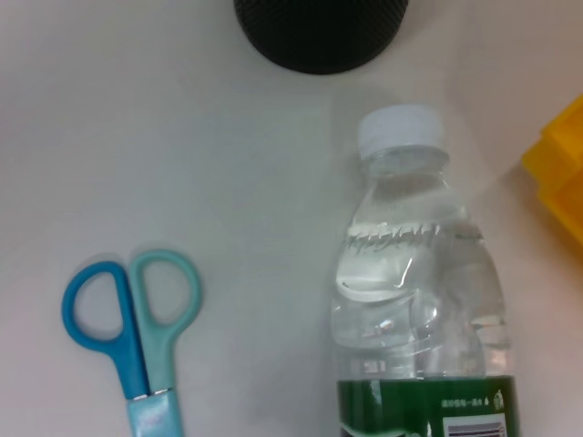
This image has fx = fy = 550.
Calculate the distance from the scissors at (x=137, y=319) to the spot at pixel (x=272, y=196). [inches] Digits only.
2.8
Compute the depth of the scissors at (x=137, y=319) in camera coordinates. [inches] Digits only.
8.4
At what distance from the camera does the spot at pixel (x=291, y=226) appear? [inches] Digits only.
8.9
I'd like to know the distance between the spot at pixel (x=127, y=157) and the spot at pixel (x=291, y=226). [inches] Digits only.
2.9
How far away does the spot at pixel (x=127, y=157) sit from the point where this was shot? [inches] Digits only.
9.1
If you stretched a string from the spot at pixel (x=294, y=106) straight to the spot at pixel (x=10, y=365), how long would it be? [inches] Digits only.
6.0
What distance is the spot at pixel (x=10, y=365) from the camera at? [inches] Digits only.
8.3
